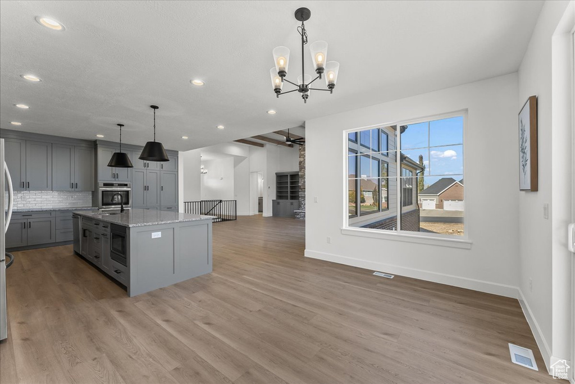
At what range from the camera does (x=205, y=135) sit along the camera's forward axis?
6051mm

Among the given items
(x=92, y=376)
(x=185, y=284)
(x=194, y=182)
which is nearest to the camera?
(x=92, y=376)

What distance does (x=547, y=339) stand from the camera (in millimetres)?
1866

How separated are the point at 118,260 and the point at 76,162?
4.44 metres

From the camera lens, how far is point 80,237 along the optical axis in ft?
15.6

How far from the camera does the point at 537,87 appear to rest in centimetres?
210

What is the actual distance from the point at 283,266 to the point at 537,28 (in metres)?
3.91

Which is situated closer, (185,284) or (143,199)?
(185,284)

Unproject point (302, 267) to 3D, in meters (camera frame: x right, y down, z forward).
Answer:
(0.24, 1.21, 4.16)

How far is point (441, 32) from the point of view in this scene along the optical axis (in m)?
2.16

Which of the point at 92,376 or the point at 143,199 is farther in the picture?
the point at 143,199

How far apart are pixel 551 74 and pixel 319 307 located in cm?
265

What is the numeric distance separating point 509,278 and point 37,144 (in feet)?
28.6

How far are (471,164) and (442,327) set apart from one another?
198 centimetres

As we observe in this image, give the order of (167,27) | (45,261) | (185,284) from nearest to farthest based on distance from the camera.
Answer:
(167,27)
(185,284)
(45,261)

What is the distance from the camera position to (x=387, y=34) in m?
2.19

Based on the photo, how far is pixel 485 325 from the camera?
2.33 metres

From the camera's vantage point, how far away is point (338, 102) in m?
3.85

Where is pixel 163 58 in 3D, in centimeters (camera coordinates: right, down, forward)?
(-123, -133, 256)

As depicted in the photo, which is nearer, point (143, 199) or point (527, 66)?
point (527, 66)

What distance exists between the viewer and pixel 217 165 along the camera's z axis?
1405cm

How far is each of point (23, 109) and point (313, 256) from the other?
5.26 meters

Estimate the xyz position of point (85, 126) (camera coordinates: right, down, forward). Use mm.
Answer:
(-3962, -1295, 5078)
